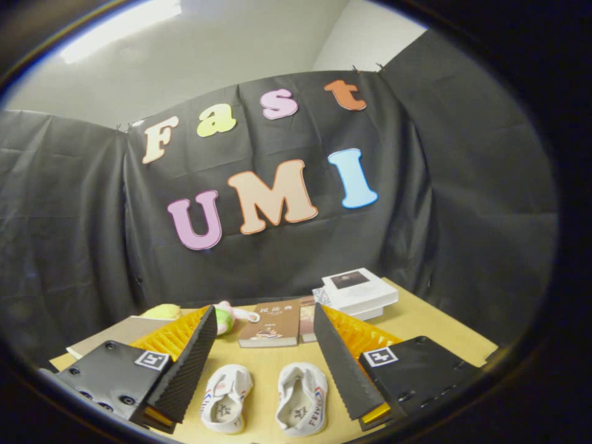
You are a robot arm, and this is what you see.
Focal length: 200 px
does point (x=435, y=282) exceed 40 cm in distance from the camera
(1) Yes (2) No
(1) Yes
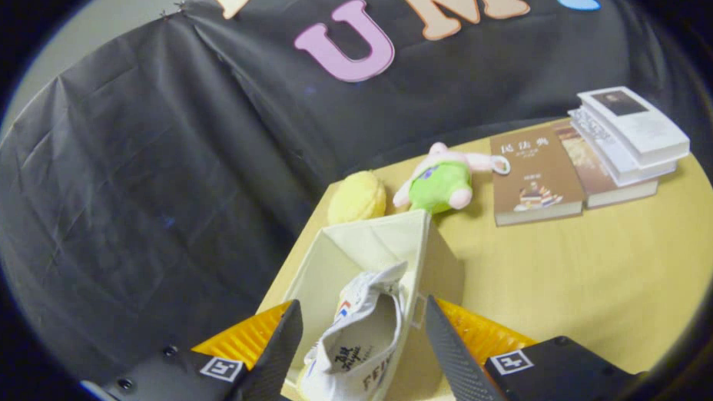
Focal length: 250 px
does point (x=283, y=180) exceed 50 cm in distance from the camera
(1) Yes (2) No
(1) Yes
